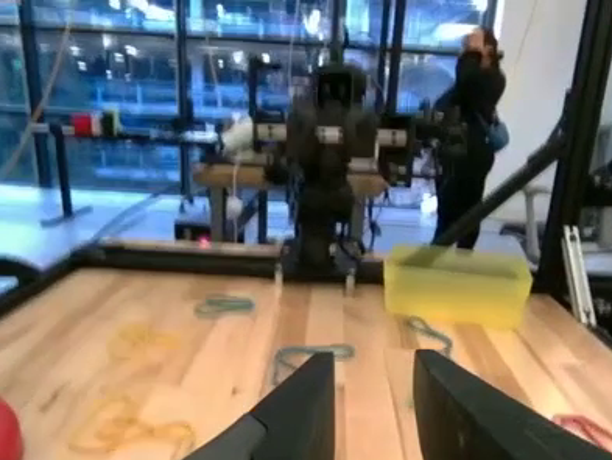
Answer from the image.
- width across the yellow bin: 18.0 cm.
- range to the yellow bin: 63.8 cm.
